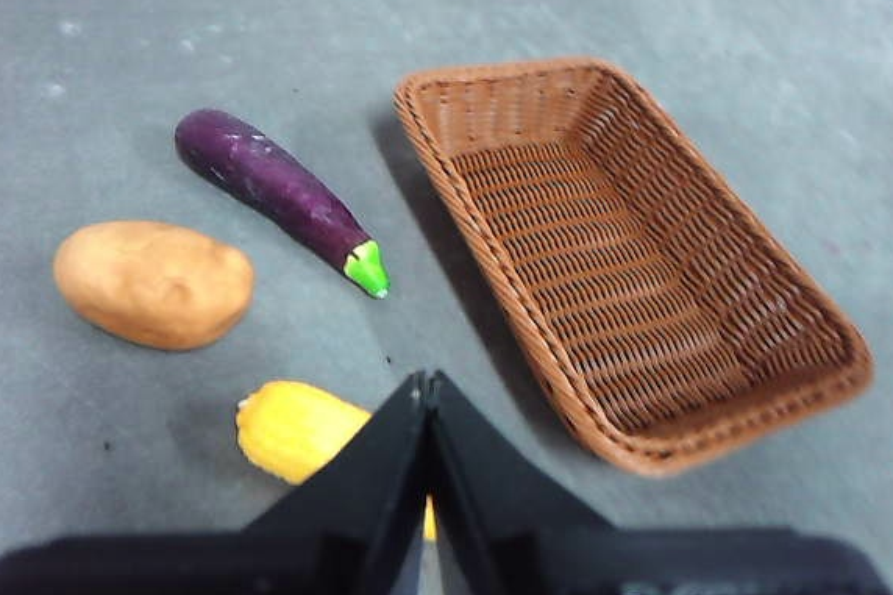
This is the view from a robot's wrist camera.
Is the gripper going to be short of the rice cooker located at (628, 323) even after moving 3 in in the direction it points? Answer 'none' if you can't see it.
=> none
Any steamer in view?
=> Nope
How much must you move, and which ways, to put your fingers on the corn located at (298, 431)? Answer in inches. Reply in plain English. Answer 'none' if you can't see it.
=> The hand-frame displacement from the fingertips to the corn located at (298, 431) is 2.3 in to the left, 4.5 in down and 6.1 in forward.
